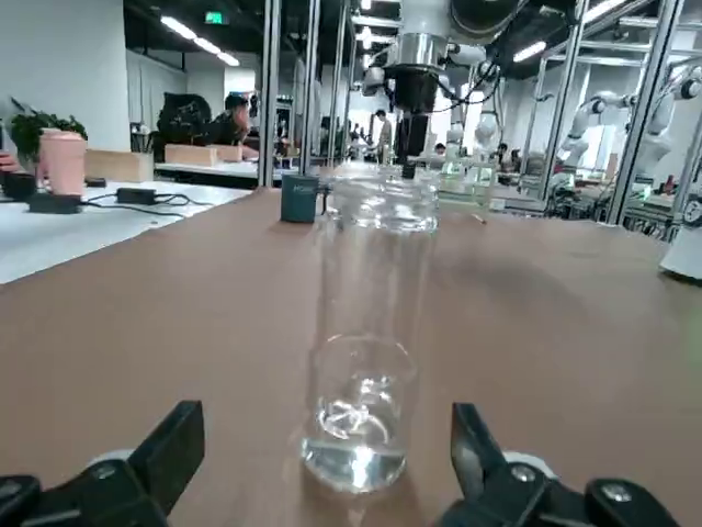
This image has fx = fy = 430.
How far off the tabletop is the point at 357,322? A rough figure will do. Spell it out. Nine centimetres.
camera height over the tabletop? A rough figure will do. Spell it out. Eighteen centimetres.
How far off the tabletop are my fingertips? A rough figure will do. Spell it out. Eight centimetres.
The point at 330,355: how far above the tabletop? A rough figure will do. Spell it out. Seven centimetres.
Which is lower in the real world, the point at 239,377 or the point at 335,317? The point at 239,377.
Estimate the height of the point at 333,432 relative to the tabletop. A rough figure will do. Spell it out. Three centimetres.
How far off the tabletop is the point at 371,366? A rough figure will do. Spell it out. Seven centimetres.
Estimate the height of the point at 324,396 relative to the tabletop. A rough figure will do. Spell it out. Five centimetres.
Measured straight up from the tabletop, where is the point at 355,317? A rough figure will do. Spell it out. Ten centimetres.
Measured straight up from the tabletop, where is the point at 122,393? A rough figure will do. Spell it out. Zero centimetres.
